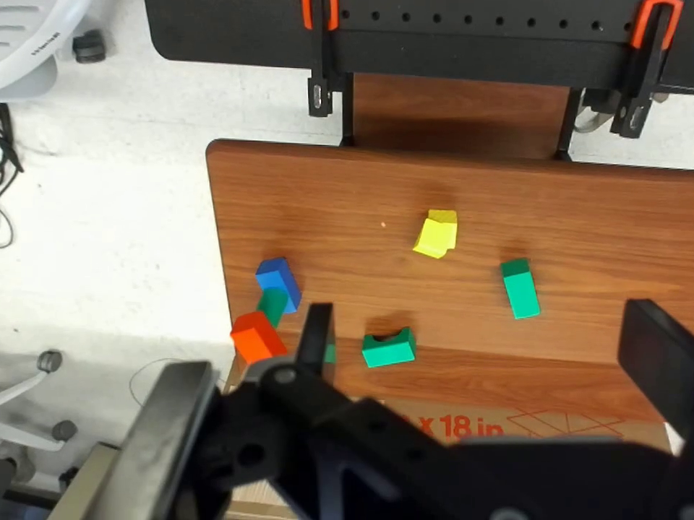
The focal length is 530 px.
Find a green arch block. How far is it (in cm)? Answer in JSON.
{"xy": [390, 348], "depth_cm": 63.4}
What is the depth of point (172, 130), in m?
1.319
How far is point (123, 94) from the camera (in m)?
1.283
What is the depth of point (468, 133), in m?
1.193
